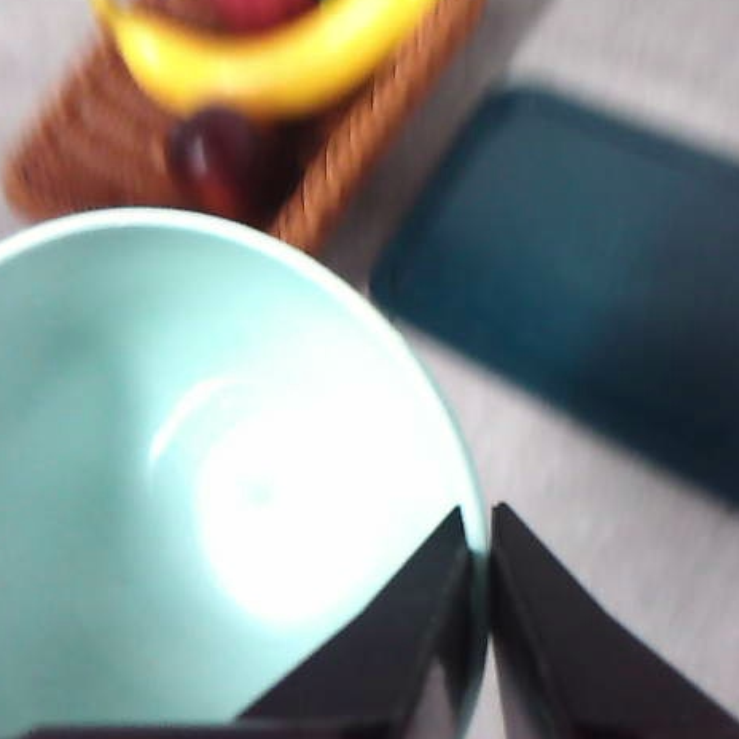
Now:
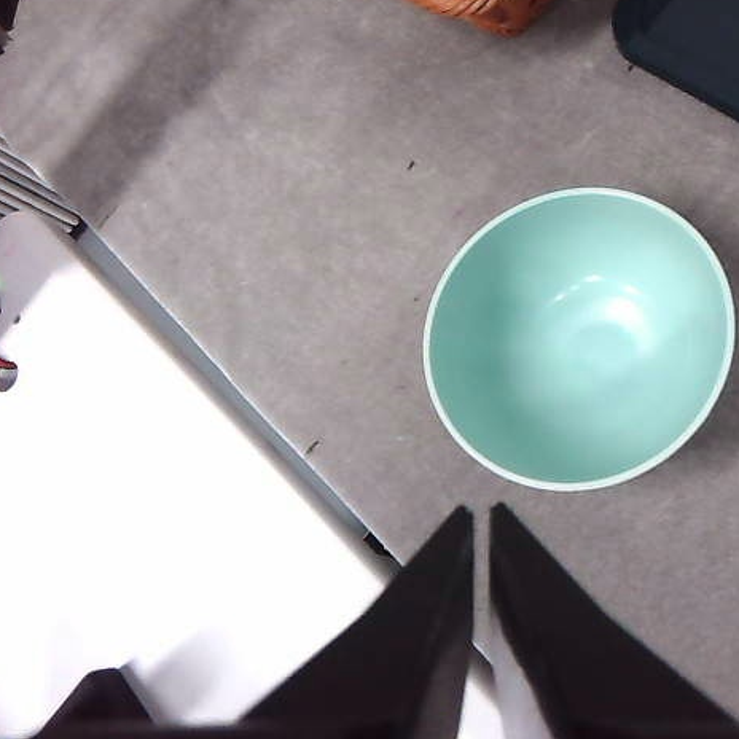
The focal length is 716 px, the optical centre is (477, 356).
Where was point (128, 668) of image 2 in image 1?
out of view
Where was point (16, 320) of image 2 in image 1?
out of view
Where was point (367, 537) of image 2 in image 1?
out of view
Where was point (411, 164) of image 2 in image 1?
hidden
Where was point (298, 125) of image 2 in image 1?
hidden
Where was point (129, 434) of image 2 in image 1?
out of view
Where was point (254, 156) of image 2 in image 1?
hidden
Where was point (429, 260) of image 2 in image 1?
hidden
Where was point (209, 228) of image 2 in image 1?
out of view
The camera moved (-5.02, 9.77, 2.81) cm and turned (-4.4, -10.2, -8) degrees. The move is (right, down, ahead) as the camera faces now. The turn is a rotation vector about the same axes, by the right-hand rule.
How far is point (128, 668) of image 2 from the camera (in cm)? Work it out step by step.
In image 1: out of view, so can't triangulate
Estimated depth ≈ 36.7 cm
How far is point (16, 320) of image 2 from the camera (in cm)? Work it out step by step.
In image 1: out of view, so can't triangulate
Estimated depth ≈ 46.0 cm
